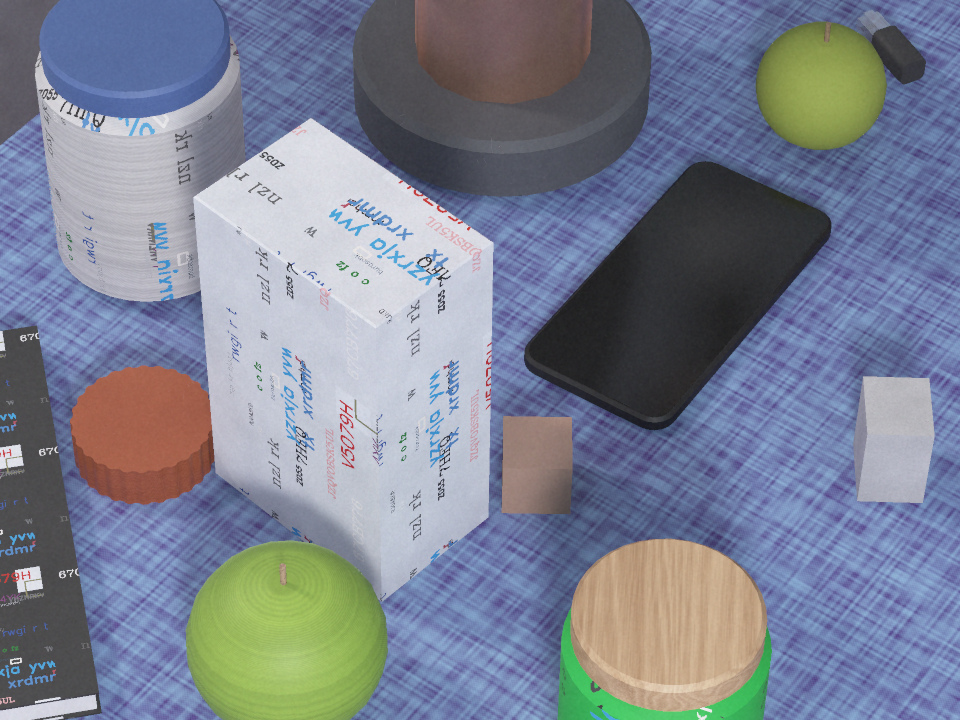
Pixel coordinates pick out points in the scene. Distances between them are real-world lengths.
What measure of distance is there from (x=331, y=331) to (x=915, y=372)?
0.309m

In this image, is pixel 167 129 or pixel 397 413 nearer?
pixel 397 413

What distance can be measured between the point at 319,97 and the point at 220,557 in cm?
28.5

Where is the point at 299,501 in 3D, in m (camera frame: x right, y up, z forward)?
(-0.074, -0.058, 1.267)

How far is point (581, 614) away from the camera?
1.117 m

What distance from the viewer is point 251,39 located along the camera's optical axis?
150.0cm

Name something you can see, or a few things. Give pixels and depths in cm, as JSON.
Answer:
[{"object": "block", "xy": [893, 439], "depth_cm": 127.4}, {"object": "jar", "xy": [136, 136], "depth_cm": 129.7}]

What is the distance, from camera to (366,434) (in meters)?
1.194

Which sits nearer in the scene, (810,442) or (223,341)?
(223,341)

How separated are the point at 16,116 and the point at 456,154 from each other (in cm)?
58.9

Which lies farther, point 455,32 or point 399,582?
point 455,32

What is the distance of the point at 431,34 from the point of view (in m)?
1.411

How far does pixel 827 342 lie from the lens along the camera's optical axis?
136.6 cm

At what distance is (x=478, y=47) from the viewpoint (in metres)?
1.395

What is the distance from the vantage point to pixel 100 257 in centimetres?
135.6

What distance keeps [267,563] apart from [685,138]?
37.1cm

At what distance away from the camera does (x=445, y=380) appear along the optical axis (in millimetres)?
1204

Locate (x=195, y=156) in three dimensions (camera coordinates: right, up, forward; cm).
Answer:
(-12.1, 8.7, 131.7)
